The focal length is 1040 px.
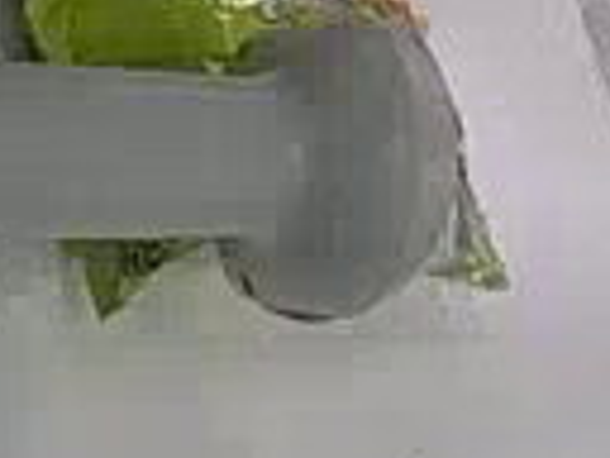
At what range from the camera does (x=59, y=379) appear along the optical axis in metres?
0.28

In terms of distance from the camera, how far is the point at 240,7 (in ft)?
1.00

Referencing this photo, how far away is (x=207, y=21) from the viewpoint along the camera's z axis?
292 mm

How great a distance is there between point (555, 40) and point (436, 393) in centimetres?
35.9

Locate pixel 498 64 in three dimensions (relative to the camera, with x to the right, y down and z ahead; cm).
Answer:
(11.3, -9.7, 60.1)

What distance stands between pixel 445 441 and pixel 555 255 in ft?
0.60

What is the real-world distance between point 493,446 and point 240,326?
0.502ft

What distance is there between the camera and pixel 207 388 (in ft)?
1.04

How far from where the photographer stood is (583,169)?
0.64m

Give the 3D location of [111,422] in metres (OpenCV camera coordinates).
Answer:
(-0.052, 0.051, 0.285)

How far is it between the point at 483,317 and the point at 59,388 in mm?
245

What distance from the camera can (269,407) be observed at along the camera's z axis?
0.34 meters

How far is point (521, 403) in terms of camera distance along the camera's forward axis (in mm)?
475

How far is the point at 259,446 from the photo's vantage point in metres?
0.33

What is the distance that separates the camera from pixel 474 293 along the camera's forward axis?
1.561 ft

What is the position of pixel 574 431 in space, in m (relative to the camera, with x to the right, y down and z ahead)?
(0.129, 0.096, 0.505)

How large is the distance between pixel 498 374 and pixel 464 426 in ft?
0.15

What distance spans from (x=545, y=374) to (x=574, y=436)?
0.106 ft
